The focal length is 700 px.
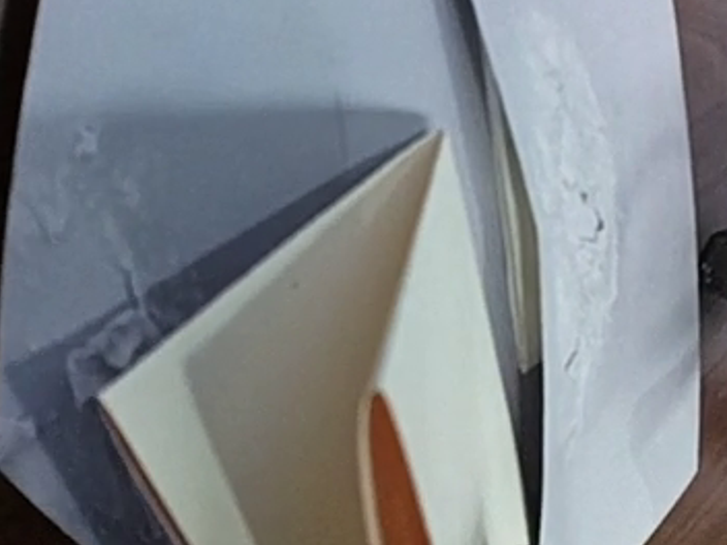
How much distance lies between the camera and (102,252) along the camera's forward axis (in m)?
0.078

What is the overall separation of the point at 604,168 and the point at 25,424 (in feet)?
0.395

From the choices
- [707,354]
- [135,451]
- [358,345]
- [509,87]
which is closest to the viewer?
[135,451]

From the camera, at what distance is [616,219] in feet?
0.485

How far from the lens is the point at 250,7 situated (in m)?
0.086

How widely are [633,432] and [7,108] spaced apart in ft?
0.517

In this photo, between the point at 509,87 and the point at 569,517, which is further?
the point at 569,517

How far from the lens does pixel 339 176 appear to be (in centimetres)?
9.8

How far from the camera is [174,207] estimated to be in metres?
0.084

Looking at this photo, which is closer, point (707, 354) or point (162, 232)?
point (162, 232)

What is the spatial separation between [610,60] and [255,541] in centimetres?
12.3

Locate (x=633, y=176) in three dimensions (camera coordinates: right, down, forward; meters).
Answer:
(0.062, -0.022, 0.152)

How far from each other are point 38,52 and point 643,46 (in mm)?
136

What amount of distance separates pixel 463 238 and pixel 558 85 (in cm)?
4.2

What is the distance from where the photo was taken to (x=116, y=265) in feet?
0.261

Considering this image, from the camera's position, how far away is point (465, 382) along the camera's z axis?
0.106 m

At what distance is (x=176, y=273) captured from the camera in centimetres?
8.5

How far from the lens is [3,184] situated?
0.070 m

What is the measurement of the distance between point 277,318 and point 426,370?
1.04 inches

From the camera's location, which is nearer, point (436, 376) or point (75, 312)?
point (75, 312)

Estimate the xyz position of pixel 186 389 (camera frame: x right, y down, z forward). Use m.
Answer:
(-0.018, 0.012, 0.068)

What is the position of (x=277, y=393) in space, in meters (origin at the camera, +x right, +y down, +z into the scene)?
(-0.009, 0.013, 0.075)

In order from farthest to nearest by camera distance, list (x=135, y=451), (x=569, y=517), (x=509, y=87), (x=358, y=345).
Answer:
(x=569, y=517), (x=509, y=87), (x=358, y=345), (x=135, y=451)
